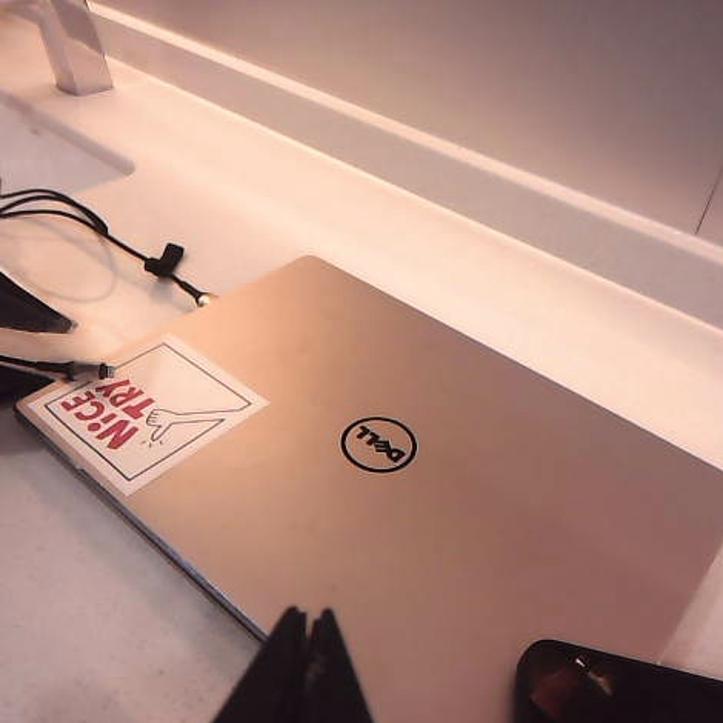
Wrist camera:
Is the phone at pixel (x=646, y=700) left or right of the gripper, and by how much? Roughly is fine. Right by 110 mm.
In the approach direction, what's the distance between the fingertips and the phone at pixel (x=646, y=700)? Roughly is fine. Approx. 104 mm.
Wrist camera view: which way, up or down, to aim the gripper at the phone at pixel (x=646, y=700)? Down.
